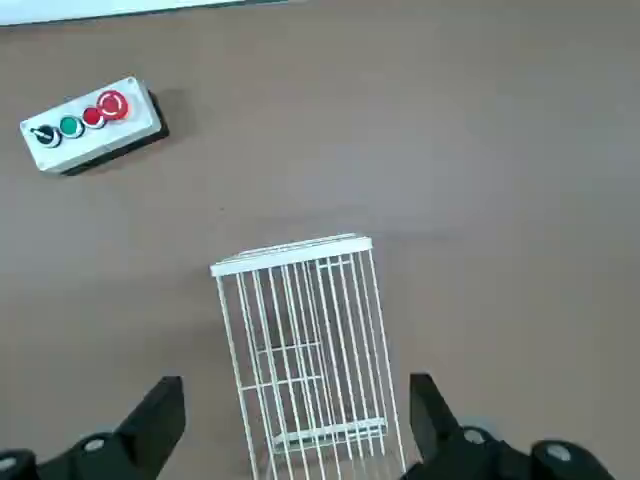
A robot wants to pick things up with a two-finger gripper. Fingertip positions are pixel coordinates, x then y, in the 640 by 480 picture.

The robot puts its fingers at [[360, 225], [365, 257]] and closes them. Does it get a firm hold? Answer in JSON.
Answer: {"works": false, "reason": "off_balance"}

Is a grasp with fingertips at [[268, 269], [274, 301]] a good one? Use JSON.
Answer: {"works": false, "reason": "finger_hits_object"}

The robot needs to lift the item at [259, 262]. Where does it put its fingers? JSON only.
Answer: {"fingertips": [[290, 238], [296, 270]]}

